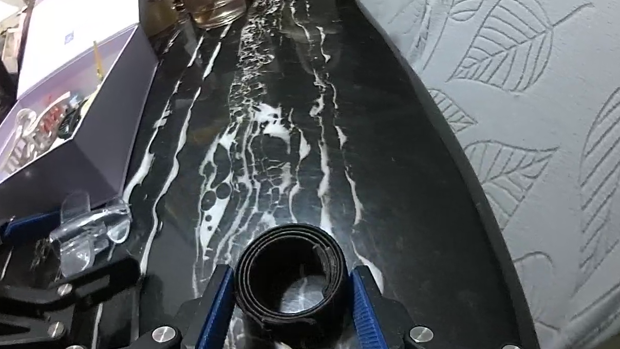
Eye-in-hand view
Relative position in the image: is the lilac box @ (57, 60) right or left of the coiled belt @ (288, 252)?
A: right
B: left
B

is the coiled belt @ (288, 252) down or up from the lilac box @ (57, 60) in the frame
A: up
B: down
B

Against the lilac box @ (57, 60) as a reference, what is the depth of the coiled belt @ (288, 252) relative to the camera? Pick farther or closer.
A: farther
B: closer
B

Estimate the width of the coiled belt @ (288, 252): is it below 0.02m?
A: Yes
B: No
B

